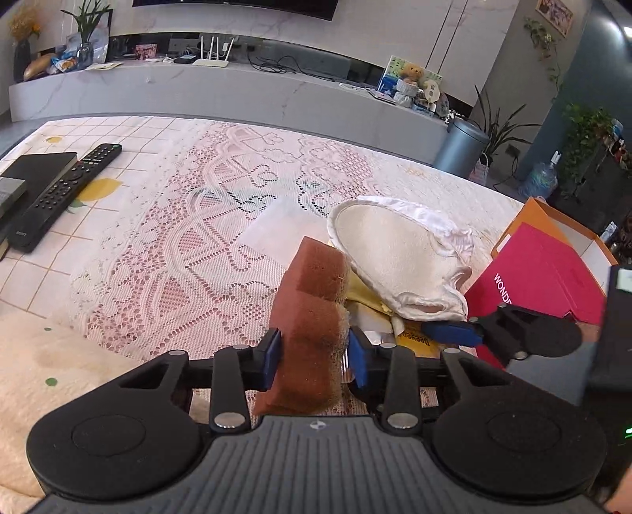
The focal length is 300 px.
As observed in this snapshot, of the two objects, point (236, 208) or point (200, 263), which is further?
point (236, 208)

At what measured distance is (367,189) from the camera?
1.333 feet

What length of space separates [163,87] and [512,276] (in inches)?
68.86

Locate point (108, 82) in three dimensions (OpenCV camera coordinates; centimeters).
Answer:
(-119.4, -104.2, 114.0)

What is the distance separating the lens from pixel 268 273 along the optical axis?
25.7 centimetres

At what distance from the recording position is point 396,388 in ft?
0.240

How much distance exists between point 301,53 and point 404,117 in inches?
28.64

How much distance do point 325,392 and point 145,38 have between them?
6.749 ft

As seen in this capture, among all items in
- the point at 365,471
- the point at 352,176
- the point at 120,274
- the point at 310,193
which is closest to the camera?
the point at 365,471

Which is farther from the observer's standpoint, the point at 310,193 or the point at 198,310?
the point at 310,193

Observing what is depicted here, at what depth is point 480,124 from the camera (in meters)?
1.743

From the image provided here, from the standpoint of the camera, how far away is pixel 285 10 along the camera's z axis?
1.148 metres

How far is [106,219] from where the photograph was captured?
24.7 centimetres

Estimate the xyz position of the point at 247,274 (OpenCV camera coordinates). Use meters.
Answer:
(-0.059, 0.010, 0.250)

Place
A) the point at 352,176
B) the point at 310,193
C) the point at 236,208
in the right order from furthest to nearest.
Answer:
1. the point at 352,176
2. the point at 310,193
3. the point at 236,208

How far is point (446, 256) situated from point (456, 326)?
0.087 meters

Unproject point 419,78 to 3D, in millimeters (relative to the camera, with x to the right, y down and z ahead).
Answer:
(647, -1147, 1490)

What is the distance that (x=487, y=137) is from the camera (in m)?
1.405

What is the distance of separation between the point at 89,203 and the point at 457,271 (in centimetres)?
39.0

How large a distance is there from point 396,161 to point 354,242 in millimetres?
357

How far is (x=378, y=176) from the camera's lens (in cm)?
46.0

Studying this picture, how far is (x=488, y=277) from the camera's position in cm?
26.5

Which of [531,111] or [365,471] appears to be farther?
[531,111]
